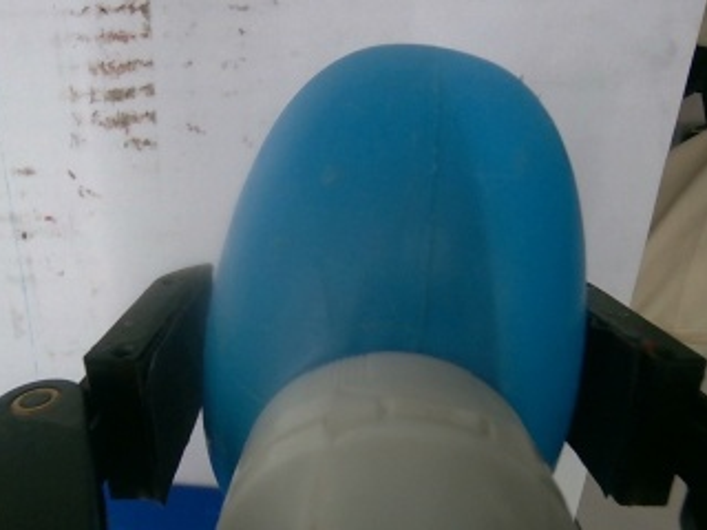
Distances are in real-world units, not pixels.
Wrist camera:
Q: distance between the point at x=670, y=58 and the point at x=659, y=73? 0.7cm
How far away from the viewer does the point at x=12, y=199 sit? 21.7cm
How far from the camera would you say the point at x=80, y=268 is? 22.7cm
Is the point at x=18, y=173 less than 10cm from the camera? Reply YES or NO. NO
